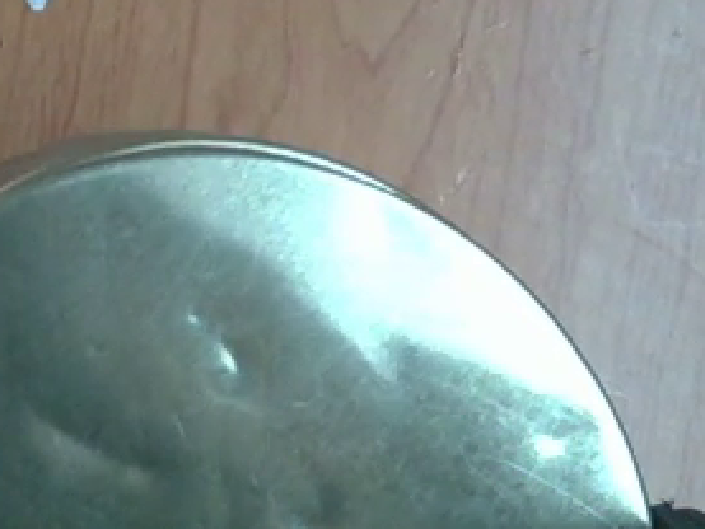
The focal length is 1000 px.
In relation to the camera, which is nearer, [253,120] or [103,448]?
[103,448]

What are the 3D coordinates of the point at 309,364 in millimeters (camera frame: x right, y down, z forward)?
(-4, 9, 88)

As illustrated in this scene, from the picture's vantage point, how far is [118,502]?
0.085 metres

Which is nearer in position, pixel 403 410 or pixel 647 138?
pixel 403 410

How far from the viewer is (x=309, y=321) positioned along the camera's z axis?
88mm

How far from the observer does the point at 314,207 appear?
8.9 centimetres

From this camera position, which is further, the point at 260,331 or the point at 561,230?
the point at 561,230

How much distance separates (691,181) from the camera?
0.172 meters

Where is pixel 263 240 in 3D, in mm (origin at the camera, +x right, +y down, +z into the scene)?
(-8, -2, 88)

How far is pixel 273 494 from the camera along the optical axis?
0.087 m

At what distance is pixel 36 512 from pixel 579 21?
0.123 meters

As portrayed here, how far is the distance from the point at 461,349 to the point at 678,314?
0.092 meters

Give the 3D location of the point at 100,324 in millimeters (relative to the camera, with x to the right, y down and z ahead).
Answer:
(-22, 5, 85)

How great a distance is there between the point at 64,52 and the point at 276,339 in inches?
3.65

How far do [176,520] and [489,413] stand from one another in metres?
0.029

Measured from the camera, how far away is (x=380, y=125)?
166 mm

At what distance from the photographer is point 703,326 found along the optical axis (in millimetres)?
172

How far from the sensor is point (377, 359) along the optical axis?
0.089 m

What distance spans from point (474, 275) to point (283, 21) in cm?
8.7

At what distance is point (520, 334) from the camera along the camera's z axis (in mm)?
91

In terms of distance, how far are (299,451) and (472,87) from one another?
95mm
